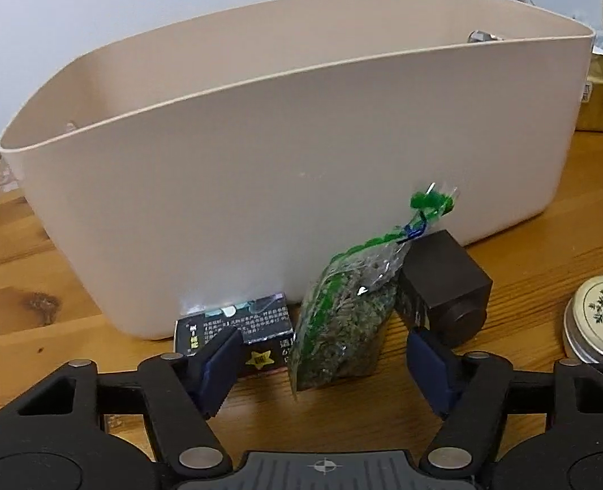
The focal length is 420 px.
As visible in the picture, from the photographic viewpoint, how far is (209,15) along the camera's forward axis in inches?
10.89

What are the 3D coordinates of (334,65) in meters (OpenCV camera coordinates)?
(0.010, -0.056, 0.124)

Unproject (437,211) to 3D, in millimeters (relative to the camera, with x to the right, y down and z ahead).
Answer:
(49, -12, 148)

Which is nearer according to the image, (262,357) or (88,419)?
(88,419)

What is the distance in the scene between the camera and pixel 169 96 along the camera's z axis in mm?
301

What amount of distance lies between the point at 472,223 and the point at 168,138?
15.1 cm

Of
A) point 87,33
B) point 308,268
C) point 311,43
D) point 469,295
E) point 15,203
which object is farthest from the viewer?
point 87,33

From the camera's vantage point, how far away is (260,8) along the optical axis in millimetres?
284

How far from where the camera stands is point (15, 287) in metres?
0.254

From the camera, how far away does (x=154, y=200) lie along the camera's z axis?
140 millimetres

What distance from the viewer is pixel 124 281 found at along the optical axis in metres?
0.164

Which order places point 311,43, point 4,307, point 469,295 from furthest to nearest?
point 311,43 → point 4,307 → point 469,295

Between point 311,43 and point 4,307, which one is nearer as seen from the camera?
point 4,307

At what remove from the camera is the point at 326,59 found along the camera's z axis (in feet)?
1.043

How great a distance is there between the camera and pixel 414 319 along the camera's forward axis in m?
0.175

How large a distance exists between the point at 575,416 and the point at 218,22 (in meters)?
0.317

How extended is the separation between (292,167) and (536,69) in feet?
0.373

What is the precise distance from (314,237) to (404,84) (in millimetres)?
71

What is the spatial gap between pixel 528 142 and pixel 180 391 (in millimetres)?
182

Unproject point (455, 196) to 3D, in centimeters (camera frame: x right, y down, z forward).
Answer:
(7.0, -2.2, 18.3)

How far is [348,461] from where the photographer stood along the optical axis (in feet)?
0.202

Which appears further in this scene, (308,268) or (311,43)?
(311,43)

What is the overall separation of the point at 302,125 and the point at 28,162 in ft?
0.313
